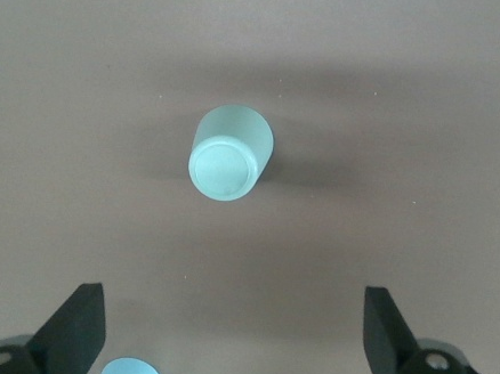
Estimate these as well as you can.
[INFO] TCP correction for the light blue cup at (233, 139) (inches; use signs: + is right and down): (-0.6, -1.4)
